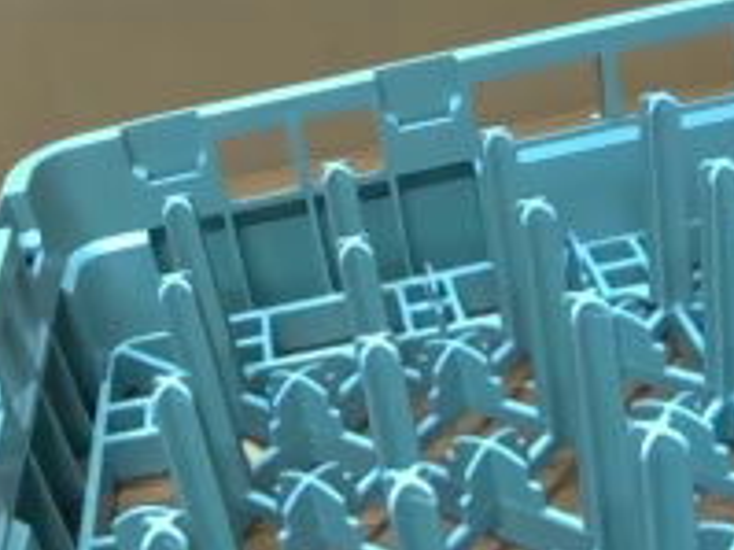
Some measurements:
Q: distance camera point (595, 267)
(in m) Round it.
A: approximately 0.46 m
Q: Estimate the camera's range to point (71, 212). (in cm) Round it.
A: approximately 43 cm
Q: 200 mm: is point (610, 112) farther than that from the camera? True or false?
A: true
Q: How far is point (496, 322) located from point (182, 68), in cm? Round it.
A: approximately 24 cm
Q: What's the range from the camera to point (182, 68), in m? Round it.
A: approximately 0.60 m
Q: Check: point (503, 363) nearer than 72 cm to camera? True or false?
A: true
